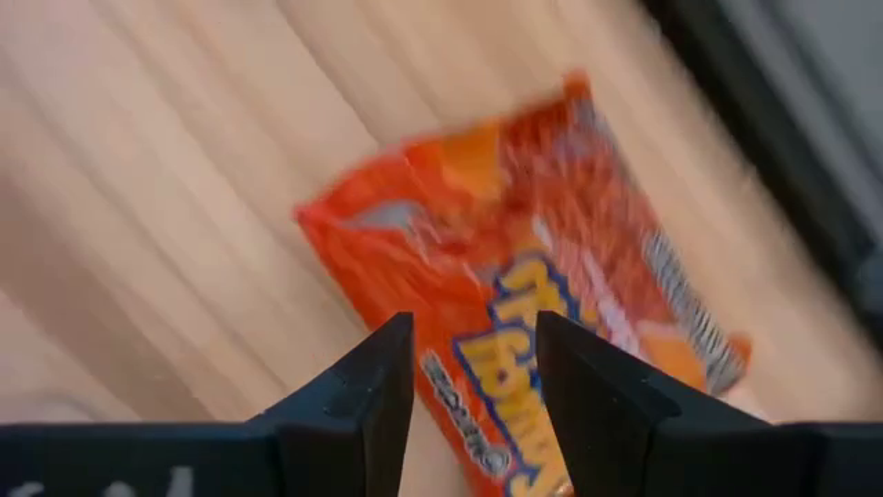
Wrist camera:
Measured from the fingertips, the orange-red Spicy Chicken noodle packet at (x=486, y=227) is 61mm away.
